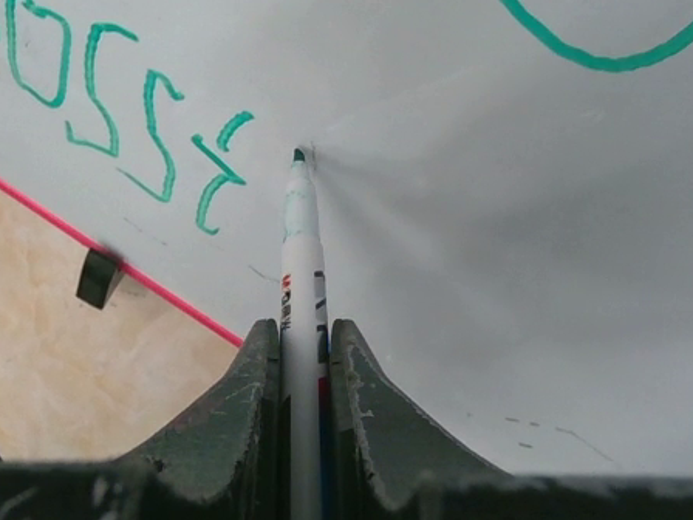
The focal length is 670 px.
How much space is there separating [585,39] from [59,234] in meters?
0.257

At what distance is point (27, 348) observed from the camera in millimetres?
319

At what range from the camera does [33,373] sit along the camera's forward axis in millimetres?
320

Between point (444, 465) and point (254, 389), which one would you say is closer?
point (444, 465)

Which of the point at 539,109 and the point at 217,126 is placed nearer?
the point at 539,109

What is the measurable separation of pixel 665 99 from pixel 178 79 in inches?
4.91

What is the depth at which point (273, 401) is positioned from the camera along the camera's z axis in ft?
0.315

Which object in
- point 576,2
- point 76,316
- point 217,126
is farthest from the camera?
point 76,316

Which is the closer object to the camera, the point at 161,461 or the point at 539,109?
the point at 161,461

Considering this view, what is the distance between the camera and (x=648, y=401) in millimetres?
193

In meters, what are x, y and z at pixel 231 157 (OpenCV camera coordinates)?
(-0.035, -0.031, 0.200)

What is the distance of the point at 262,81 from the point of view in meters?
0.173

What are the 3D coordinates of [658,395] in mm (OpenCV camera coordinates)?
(87, 38, 189)

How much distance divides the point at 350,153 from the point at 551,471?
14.1cm

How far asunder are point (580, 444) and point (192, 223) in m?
0.151

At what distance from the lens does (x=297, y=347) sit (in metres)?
0.119

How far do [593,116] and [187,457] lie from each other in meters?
0.108

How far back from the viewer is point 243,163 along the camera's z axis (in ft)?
0.656

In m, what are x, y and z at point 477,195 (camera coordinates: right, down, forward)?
(0.033, -0.016, 0.168)

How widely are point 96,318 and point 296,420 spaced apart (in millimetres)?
243

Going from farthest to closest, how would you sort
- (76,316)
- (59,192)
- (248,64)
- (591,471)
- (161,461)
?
(76,316), (59,192), (591,471), (248,64), (161,461)

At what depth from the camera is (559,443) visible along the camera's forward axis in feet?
0.746

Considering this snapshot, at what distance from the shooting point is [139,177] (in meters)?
0.228
